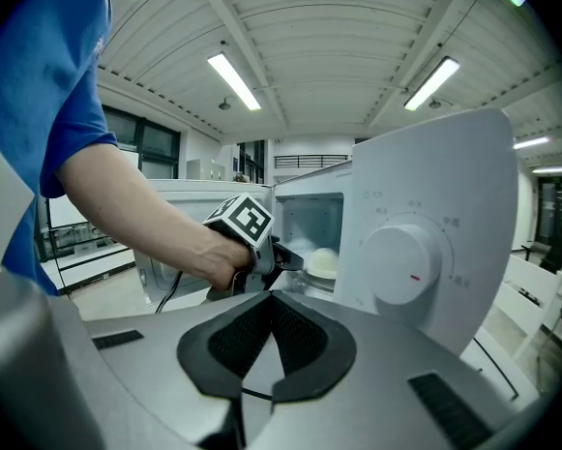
**Question:** is the bun at pixel (x=323, y=261) behind the spot at (x=325, y=121) depth-wise
[1] Yes [2] No
**Answer:** 2

**Question:** Distance of the spot at (x=325, y=289) from the lens?
[1] 25.9 centimeters [2] 9.0 centimeters [3] 43.8 centimeters [4] 15.3 centimeters
**Answer:** 1

**Question:** Which of the two, the spot at (x=379, y=289) or the spot at (x=249, y=93), is further from the camera?
[1] the spot at (x=249, y=93) [2] the spot at (x=379, y=289)
**Answer:** 1

**Question:** How far is the spot at (x=204, y=266) from where the picture was taken?
[1] 4.8 centimeters [2] 8.7 centimeters [3] 2.6 centimeters [4] 16.0 centimeters
**Answer:** 4

